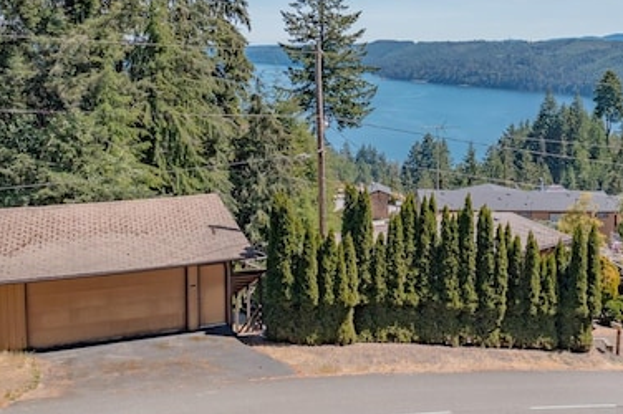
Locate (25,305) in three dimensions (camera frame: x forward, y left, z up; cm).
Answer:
(1830, 736, -252)

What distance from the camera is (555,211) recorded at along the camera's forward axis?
65.9m

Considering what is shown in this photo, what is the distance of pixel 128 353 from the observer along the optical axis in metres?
18.3

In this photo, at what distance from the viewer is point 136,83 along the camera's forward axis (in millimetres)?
27511

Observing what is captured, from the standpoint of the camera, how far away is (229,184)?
30.7 metres

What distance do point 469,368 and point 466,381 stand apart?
1189 mm

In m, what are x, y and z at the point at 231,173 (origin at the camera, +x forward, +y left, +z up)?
(32.08, 3.68, 1.58)

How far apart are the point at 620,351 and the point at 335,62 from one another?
839 inches

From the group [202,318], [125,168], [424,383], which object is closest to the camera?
[424,383]

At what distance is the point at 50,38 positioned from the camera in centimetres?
2361

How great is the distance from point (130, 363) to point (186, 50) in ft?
50.1

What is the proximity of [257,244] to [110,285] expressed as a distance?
12.6 meters

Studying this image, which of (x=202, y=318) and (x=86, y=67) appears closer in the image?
(x=202, y=318)

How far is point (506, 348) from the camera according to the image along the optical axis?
20.9 m

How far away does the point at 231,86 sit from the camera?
107 feet

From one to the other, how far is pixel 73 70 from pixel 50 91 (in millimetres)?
1117

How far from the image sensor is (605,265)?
28.7 meters

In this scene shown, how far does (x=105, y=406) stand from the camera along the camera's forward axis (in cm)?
1473

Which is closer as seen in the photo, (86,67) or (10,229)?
(10,229)

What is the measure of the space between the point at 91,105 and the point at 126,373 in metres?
12.4

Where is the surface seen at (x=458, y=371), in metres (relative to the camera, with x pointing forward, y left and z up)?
(18.41, -3.79, -4.24)

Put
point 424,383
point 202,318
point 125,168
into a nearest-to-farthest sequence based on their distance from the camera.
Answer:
point 424,383, point 202,318, point 125,168

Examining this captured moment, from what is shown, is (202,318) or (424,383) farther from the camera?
(202,318)
